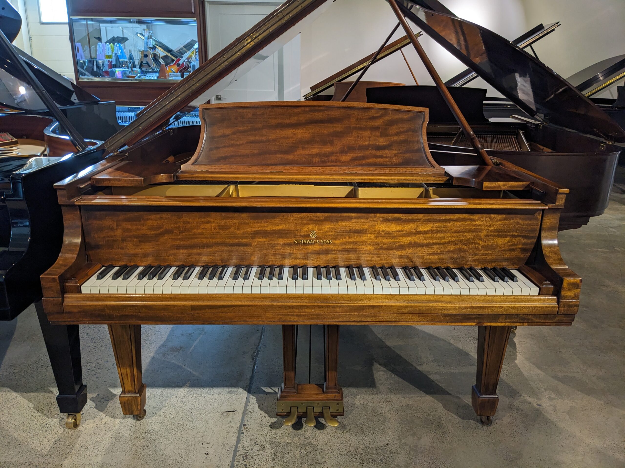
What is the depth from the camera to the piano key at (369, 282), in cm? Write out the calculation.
Edges: (367, 268), (369, 293)
True size across the line of sight ≈ 7.3 cm
Size in pixels = sqrt((369 - 367)^2 + (293 - 268)^2) = 25 px
Focal length ≈ 490 px
Distance from the camera = focal length * true size / size in pixels = 490 * 7.3 / 25 = 143.1 cm
